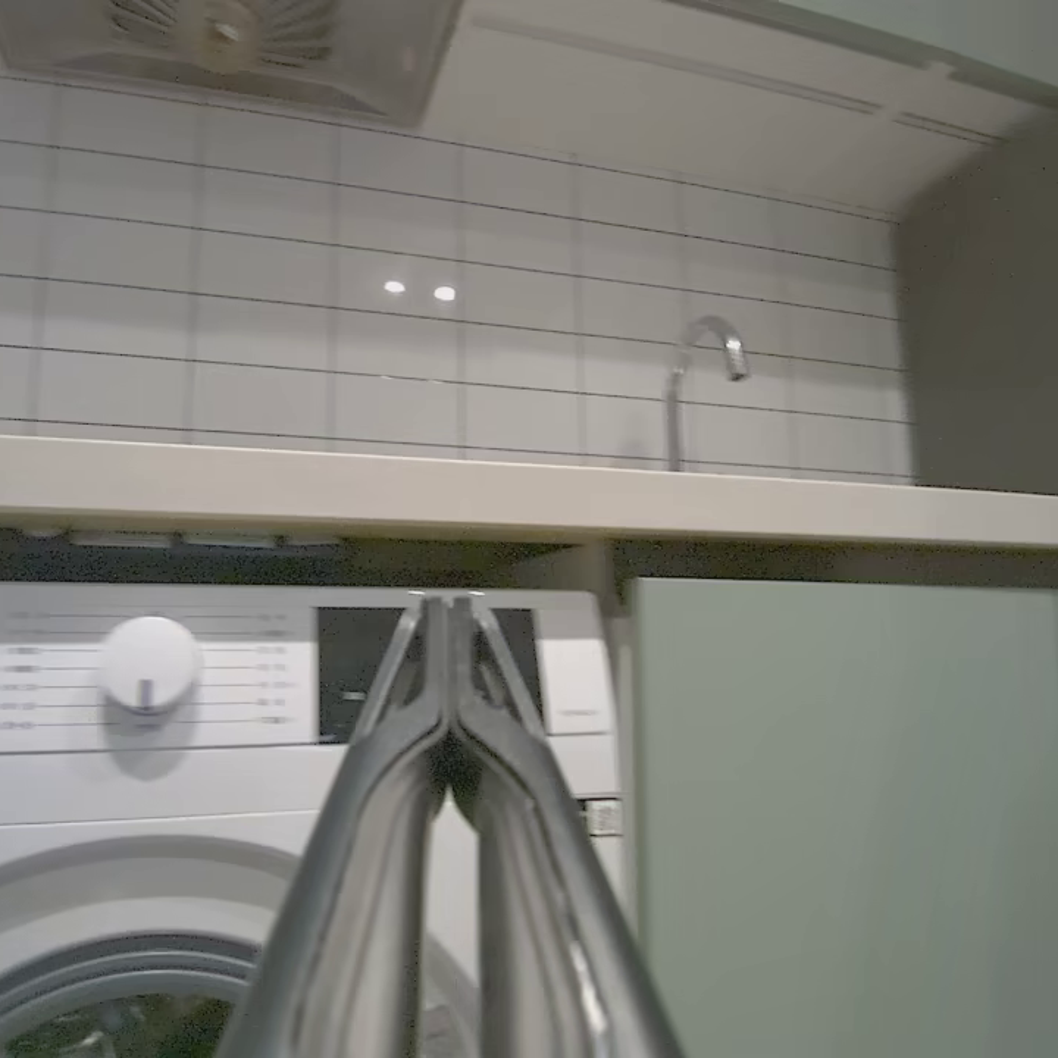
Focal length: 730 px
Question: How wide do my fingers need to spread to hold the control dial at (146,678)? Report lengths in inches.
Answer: 2.2 inches

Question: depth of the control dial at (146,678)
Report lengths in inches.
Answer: 15.6 inches

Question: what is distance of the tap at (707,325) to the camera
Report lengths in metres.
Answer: 1.010 metres

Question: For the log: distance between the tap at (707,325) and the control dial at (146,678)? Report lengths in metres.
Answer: 0.885 metres

